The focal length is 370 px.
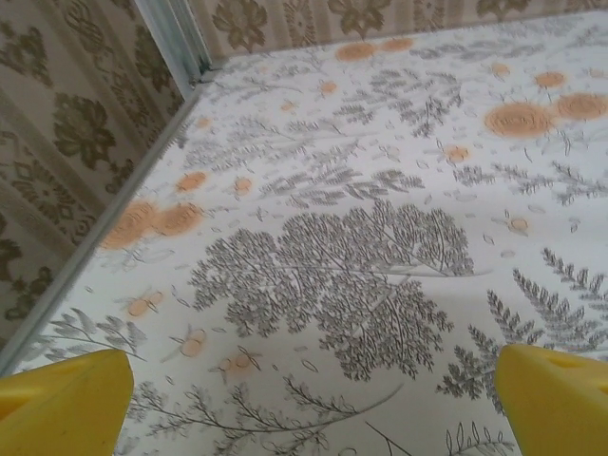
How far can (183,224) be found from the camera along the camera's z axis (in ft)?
0.827

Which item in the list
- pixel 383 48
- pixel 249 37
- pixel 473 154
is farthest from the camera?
pixel 249 37

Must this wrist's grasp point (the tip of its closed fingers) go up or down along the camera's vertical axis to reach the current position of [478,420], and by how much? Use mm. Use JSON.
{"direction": "down", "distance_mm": 40}

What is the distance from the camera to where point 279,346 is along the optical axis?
179 millimetres

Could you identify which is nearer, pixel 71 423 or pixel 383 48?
pixel 71 423

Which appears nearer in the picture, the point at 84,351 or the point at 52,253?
the point at 84,351

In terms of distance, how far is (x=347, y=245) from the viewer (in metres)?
0.210

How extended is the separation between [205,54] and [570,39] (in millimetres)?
389

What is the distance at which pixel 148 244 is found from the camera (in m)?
0.247

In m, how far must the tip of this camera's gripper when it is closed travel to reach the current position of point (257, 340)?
0.096

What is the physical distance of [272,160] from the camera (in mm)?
278

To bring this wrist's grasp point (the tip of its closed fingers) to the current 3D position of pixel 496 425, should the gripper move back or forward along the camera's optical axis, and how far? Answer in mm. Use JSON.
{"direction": "forward", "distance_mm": 45}

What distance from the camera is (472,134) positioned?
0.249m

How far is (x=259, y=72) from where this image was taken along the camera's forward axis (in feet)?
1.254

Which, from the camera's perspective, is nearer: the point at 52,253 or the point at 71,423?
the point at 71,423

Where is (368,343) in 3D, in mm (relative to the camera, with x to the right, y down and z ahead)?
(28, 53, 171)

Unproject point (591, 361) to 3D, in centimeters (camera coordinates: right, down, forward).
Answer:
(6.1, 2.8, 7.8)

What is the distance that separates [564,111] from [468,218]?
0.116 m

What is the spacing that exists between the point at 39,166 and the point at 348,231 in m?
0.267

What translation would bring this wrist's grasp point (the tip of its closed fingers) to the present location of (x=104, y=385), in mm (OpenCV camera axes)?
(-48, 1, -11)

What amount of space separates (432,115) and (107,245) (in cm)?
25.1

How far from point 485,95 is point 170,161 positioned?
0.834ft

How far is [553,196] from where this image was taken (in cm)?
20.2

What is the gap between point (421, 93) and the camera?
294mm

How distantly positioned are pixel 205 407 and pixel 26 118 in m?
0.278

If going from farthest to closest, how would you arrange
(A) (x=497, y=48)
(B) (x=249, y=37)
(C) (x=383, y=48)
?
1. (B) (x=249, y=37)
2. (C) (x=383, y=48)
3. (A) (x=497, y=48)

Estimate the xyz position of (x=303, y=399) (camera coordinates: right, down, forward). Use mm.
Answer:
(-2, 74, 161)
